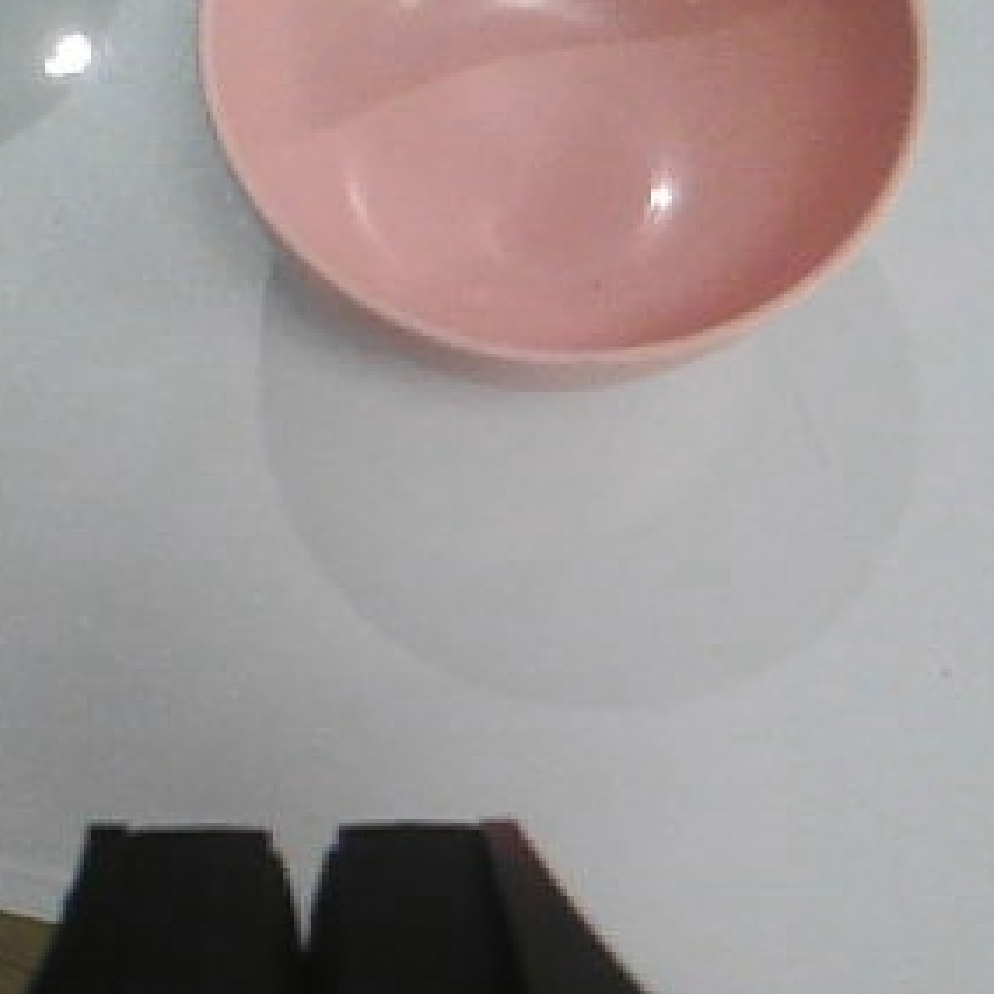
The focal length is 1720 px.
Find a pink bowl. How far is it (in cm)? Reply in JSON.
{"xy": [565, 26], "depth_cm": 37.0}
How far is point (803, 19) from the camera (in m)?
0.350
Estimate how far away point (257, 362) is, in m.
0.365
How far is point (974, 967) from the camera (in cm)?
32.5
